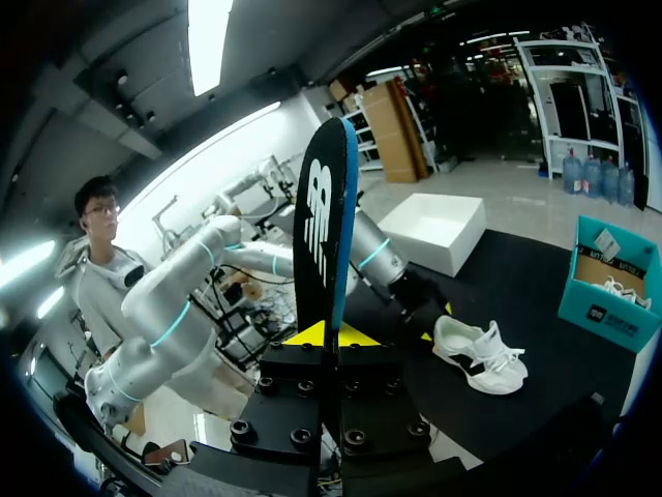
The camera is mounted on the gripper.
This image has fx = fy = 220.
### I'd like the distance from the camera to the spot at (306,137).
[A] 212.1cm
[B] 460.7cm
B

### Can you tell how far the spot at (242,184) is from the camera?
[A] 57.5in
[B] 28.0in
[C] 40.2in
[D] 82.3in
A

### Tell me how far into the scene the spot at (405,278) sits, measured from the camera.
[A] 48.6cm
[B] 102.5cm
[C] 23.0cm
A

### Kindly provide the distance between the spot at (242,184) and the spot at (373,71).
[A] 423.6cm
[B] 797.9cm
A

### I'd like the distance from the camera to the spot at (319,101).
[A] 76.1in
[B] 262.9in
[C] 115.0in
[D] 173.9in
D

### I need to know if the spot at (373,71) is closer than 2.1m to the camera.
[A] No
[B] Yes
A

